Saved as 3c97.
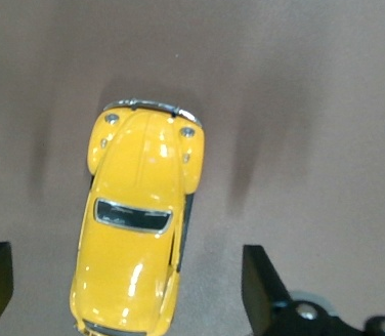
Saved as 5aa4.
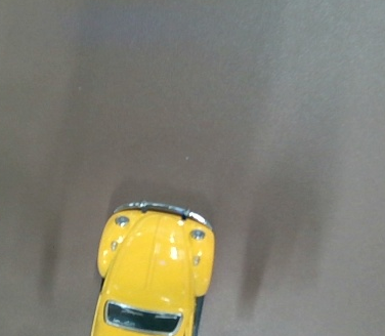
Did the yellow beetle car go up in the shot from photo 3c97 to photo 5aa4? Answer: no
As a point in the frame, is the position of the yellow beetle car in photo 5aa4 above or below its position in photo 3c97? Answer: below
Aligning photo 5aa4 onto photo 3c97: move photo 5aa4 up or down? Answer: up
